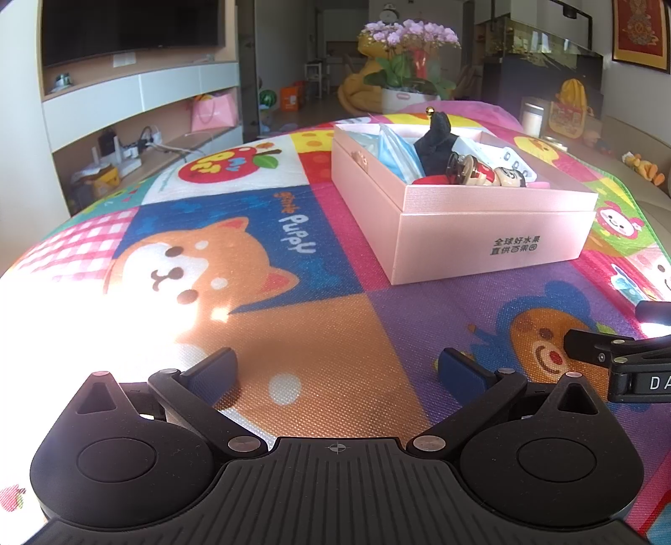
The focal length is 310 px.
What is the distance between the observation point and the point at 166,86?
1.218m

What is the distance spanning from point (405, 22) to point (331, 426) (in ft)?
4.677

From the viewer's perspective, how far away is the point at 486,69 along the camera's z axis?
190.3 centimetres

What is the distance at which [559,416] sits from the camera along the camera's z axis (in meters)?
0.059

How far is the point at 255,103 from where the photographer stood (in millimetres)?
2351

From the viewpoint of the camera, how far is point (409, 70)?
105.4cm

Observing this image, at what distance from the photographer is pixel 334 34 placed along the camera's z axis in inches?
182.86

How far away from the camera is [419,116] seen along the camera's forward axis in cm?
56.9

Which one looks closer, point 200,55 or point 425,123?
point 425,123

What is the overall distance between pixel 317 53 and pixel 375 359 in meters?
6.407

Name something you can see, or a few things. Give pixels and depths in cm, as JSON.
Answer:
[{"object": "pink box", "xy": [491, 239], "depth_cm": 19.1}, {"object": "cartoon play mat", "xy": [294, 336], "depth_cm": 16.9}, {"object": "blue packet", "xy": [396, 151], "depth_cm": 21.9}]

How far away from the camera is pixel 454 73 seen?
3.398 metres

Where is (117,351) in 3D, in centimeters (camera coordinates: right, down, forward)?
(-13.2, 4.5, 15.2)

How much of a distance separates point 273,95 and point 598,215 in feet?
9.516

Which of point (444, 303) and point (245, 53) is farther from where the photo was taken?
point (245, 53)

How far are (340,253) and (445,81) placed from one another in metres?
1.240

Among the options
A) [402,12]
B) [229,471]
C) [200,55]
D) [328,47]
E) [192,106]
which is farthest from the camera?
[328,47]

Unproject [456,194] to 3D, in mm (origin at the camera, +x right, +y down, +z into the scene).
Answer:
(69, -47, 167)
